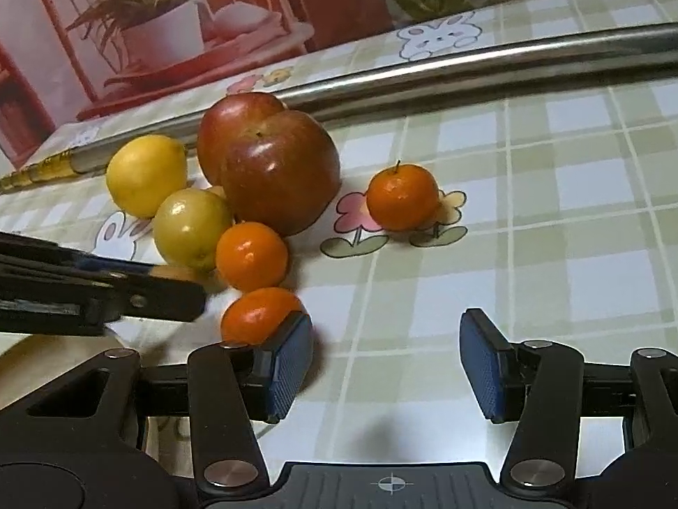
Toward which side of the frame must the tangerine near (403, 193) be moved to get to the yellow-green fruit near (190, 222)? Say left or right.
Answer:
Left
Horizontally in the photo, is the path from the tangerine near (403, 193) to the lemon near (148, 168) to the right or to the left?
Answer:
Left
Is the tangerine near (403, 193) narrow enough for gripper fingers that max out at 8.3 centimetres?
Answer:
Yep
